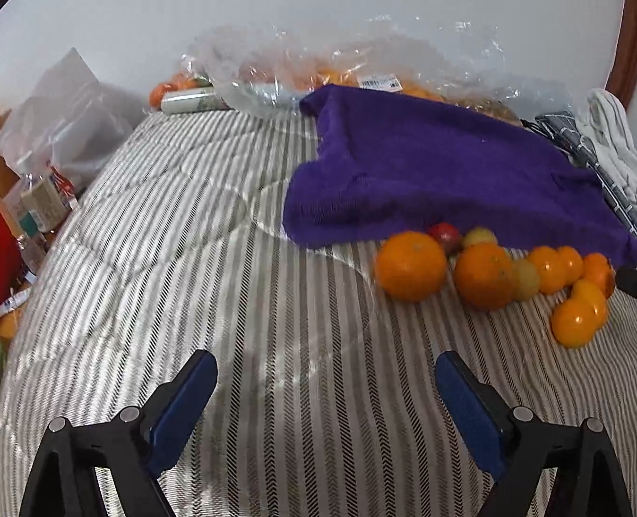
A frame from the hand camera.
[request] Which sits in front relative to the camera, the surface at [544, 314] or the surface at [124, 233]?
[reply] the surface at [544, 314]
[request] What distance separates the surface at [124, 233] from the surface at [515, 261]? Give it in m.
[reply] ~0.27 meters
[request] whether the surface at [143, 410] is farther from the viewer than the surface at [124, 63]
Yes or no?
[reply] no
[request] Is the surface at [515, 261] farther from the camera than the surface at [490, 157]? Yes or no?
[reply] no
